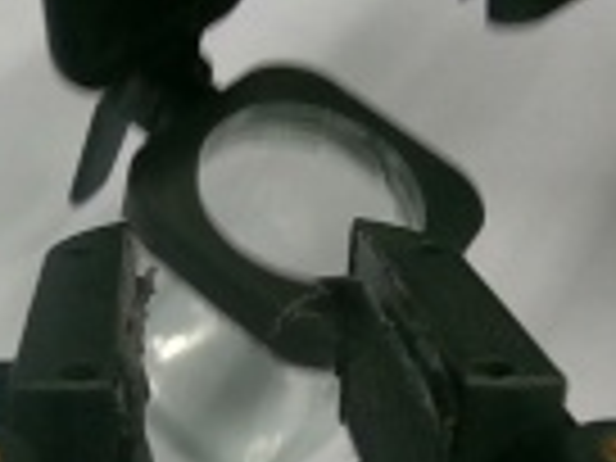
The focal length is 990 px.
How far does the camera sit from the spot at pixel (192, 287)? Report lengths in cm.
22.4
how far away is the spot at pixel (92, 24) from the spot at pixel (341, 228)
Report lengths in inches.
2.9
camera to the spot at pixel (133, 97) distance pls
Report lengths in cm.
24.7
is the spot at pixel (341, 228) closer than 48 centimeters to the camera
Yes
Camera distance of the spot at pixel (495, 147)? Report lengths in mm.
402
